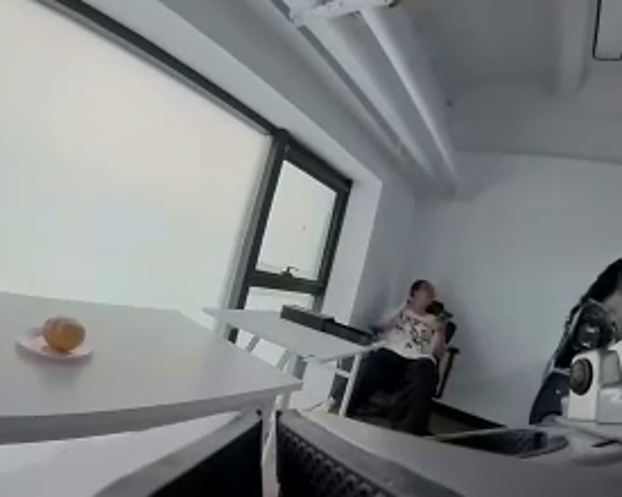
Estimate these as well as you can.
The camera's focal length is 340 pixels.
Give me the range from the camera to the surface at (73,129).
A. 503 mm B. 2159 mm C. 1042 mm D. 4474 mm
C. 1042 mm
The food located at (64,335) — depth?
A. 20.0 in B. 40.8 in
A. 20.0 in
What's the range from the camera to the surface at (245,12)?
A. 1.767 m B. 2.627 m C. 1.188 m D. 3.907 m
C. 1.188 m
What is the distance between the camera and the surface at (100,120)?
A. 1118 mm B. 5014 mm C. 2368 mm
A. 1118 mm
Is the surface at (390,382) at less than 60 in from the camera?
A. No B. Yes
A. No
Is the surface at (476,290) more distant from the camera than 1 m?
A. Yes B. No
A. Yes
